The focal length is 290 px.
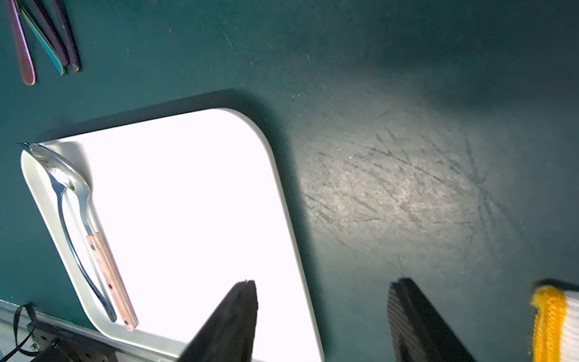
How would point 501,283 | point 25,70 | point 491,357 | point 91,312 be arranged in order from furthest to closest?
point 91,312 → point 25,70 → point 491,357 → point 501,283

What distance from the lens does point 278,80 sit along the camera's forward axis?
0.570 feet

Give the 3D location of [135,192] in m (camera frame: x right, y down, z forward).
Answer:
(-0.137, 0.007, 0.274)

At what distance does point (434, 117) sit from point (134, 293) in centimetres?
33.8

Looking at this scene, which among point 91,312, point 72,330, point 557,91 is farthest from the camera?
point 72,330

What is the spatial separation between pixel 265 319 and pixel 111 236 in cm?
18.0

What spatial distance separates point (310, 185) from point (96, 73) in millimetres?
199

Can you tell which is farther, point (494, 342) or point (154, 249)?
point (154, 249)

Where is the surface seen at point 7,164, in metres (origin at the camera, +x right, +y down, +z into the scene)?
(-0.324, -0.021, 0.363)

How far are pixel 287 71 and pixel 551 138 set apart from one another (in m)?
0.139

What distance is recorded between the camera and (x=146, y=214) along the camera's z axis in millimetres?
278

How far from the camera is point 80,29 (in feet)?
0.766

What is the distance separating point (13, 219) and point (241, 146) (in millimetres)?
382

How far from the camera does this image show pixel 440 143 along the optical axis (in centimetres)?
14.6

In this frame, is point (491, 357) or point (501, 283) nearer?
point (501, 283)

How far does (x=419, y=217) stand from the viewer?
0.167 meters

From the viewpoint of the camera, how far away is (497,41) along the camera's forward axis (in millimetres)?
118

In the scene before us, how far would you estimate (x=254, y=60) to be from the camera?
176 mm

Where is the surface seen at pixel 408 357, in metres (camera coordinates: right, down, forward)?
(0.035, 0.048, 0.088)

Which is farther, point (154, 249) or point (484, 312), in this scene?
point (154, 249)

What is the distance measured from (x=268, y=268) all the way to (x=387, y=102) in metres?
0.149

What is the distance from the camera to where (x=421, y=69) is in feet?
0.448

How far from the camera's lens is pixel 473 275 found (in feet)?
0.543
